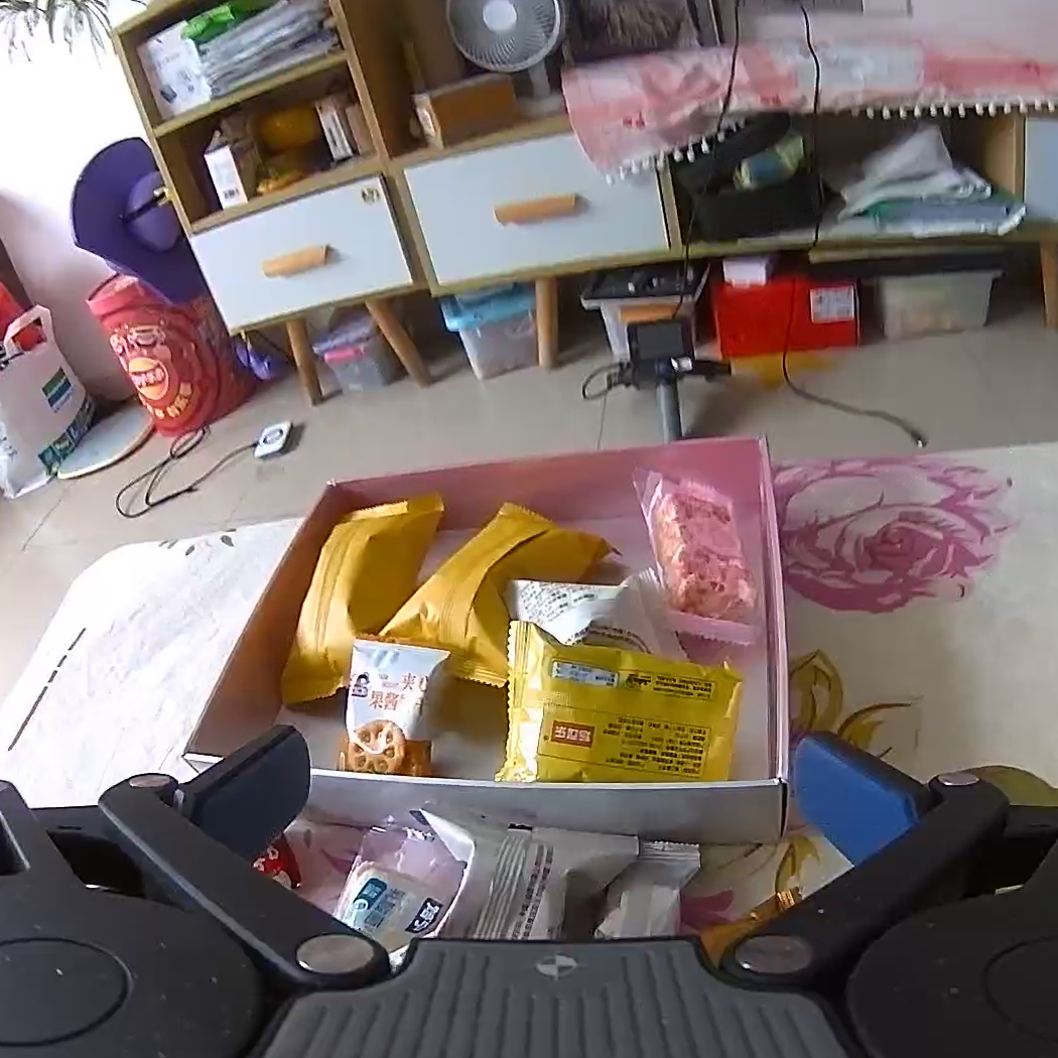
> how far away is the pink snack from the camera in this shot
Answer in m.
0.357
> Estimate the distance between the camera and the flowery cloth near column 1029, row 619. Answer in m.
0.303
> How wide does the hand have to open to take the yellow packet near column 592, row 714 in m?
0.048
